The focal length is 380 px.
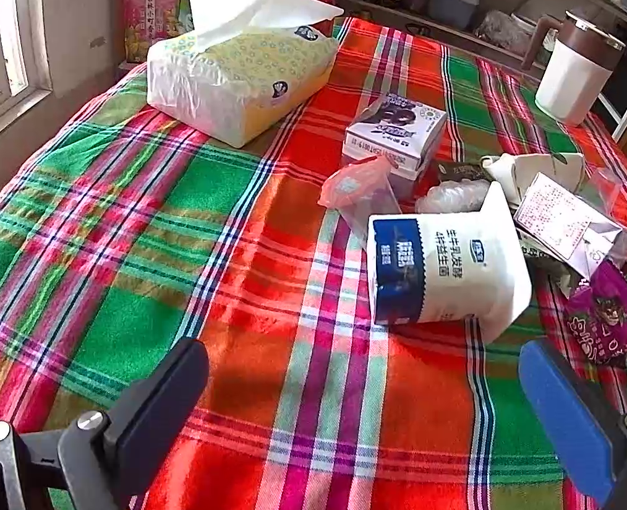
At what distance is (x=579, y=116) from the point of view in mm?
372

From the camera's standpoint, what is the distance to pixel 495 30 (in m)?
0.986

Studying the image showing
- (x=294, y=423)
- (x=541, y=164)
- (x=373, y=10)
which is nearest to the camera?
(x=294, y=423)

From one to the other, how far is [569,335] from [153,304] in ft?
0.746

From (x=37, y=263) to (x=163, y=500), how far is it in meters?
0.136

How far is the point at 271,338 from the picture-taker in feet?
0.546

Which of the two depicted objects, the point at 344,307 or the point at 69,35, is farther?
the point at 69,35

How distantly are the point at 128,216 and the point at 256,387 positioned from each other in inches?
4.74

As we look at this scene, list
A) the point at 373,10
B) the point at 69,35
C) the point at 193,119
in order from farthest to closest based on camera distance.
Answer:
the point at 373,10
the point at 69,35
the point at 193,119

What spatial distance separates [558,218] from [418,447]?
15.5cm

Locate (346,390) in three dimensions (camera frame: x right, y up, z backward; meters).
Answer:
(0.013, -0.058, -0.155)

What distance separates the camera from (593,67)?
317 mm

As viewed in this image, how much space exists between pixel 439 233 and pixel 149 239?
14.6cm

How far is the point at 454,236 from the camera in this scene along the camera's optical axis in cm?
14.9

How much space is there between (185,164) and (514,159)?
214 mm

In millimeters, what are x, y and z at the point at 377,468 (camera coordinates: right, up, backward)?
(23, -86, -134)

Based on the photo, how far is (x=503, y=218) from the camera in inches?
5.79

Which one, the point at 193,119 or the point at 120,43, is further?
the point at 120,43

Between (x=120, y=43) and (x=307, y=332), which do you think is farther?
(x=120, y=43)

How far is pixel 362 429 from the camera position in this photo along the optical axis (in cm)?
14.5

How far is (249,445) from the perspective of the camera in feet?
0.442

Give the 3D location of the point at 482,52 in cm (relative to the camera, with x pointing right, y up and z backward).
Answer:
(56.2, 69.0, -107.0)

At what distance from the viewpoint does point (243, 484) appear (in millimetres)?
124
